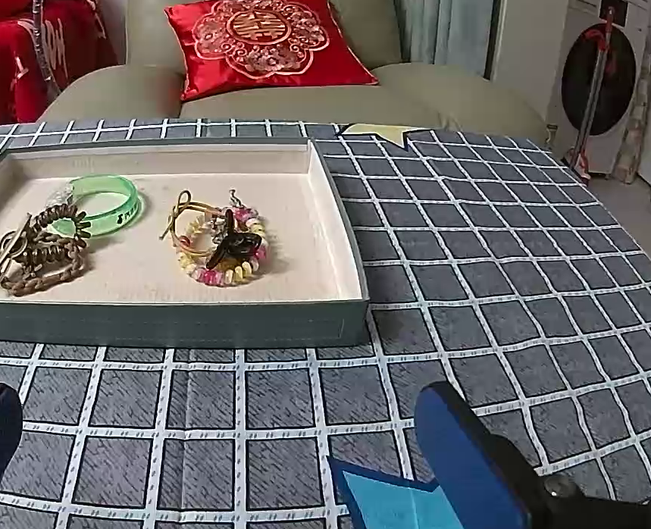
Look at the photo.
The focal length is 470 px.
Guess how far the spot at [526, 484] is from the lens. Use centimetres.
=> 7.6 centimetres from the camera.
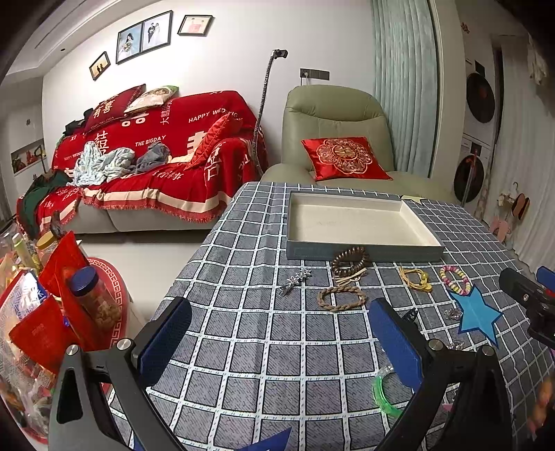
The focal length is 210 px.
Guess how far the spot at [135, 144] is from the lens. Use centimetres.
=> 137.9 centimetres from the camera.
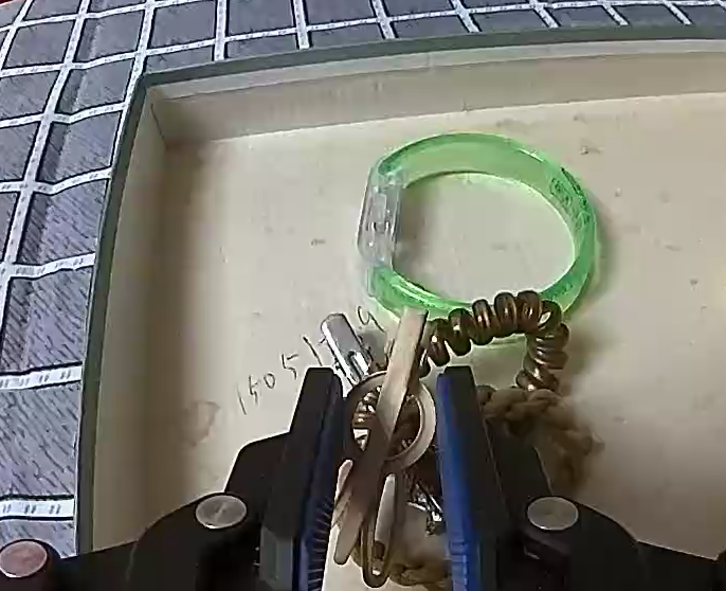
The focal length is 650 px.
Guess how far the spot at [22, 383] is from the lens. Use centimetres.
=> 18.5 centimetres from the camera.
